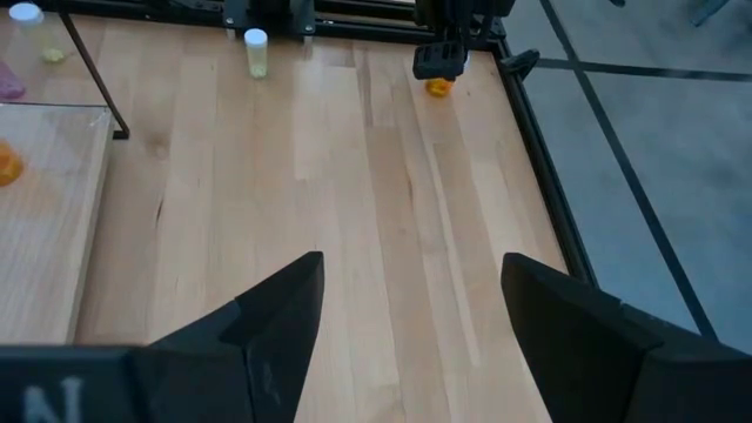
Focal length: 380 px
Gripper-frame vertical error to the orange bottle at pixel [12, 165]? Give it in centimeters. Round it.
Down 3 cm

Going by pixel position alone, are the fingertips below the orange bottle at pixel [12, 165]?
Yes

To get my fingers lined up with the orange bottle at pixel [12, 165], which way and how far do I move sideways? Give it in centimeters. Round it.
Left 34 cm

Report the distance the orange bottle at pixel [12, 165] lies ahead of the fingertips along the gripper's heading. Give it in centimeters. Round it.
23 cm

